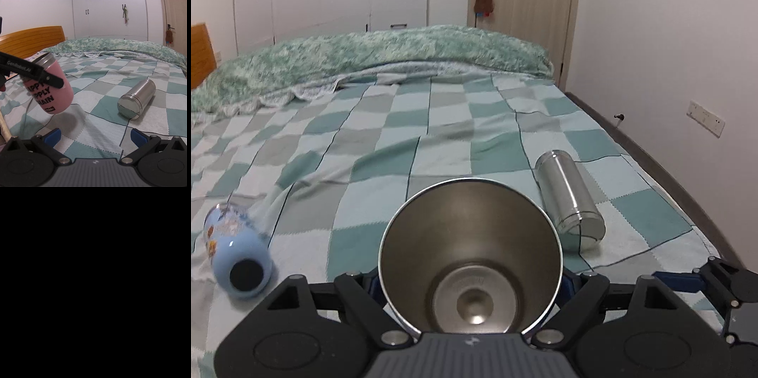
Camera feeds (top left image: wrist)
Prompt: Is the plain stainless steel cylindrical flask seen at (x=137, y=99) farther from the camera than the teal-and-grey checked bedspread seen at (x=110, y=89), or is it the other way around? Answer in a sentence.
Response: In this photo, of the plain stainless steel cylindrical flask seen at (x=137, y=99) and the teal-and-grey checked bedspread seen at (x=110, y=89), the more distant one is the teal-and-grey checked bedspread.

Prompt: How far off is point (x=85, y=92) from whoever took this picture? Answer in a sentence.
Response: From the lens, point (x=85, y=92) is about 36.5cm away.

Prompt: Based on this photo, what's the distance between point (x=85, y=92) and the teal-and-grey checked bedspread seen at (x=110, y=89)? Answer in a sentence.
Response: Between point (x=85, y=92) and the teal-and-grey checked bedspread seen at (x=110, y=89), the distance is 9.0cm.

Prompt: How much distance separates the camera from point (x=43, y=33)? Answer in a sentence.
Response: The camera is separated from point (x=43, y=33) by 159.0cm.

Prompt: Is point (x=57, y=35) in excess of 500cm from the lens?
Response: no

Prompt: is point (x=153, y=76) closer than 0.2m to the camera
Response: no

